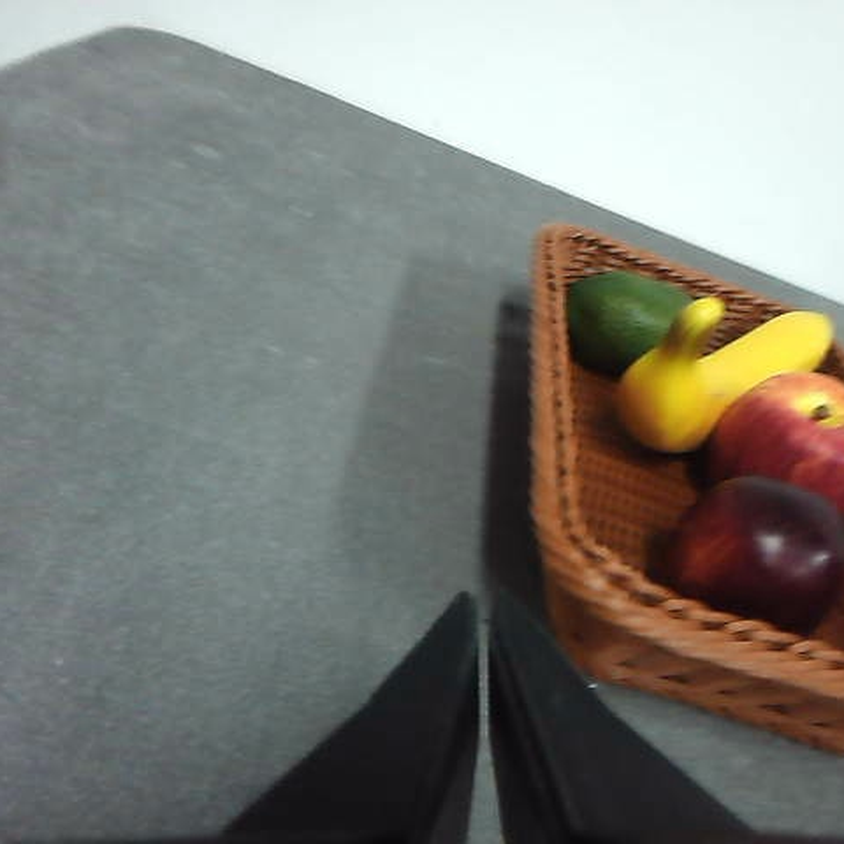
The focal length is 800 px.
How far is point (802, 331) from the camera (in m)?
0.435
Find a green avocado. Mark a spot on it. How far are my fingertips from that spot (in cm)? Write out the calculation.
Where the fingertips would meet: at (490, 614), depth ≈ 12.3 cm
Green avocado: at (621, 317), depth ≈ 42.3 cm
Ahead = object depth - fingertip depth = 42.3 - 12.3 = 30.0 cm
Right of the fingertips ≈ 7.2 cm
Down from the fingertips ≈ -8.6 cm
Straight-line distance = √(ahead² + right² + down²) = √(30.0² + 7.2² + (-8.6)²) = 32.0 cm
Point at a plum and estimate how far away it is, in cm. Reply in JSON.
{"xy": [762, 551], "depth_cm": 28.3}
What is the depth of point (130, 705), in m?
0.218
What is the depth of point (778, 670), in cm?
24.6
